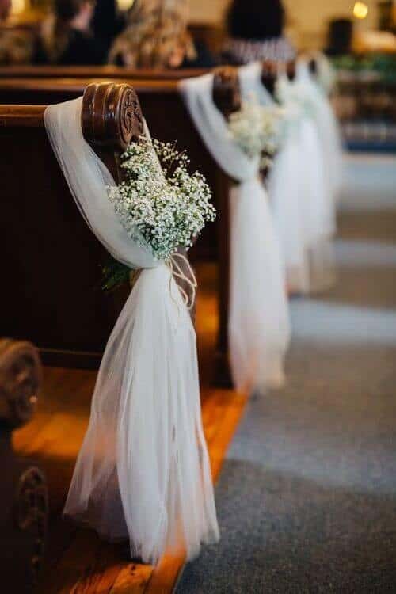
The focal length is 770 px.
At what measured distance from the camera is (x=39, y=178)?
1880 millimetres

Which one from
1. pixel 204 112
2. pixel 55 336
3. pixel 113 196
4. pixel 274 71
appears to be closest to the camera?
pixel 113 196

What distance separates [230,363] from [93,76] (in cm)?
139

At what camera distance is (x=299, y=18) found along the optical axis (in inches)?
409

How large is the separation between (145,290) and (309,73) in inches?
157

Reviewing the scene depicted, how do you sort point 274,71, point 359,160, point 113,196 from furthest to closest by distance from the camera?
point 359,160, point 274,71, point 113,196

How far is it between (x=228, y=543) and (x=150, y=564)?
9.5 inches

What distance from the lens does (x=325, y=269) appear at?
455 centimetres

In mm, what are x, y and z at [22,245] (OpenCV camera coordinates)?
(-454, -132, 1982)

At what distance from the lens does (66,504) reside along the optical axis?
1.92 m

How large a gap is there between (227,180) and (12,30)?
458 cm

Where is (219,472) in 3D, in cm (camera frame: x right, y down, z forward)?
(7, 56, 243)

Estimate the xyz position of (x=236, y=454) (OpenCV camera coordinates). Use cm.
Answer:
(13, 52, 254)

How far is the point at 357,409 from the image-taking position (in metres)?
2.83

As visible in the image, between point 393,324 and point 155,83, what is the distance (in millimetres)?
1781

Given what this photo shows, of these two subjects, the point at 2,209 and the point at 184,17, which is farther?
the point at 184,17

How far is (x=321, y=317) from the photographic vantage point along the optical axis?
3.80 metres

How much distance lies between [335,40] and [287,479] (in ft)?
30.0

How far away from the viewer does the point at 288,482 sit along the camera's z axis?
2369 millimetres

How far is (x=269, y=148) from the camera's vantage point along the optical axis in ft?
9.96

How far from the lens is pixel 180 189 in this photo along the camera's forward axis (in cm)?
175

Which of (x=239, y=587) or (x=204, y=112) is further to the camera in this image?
(x=204, y=112)
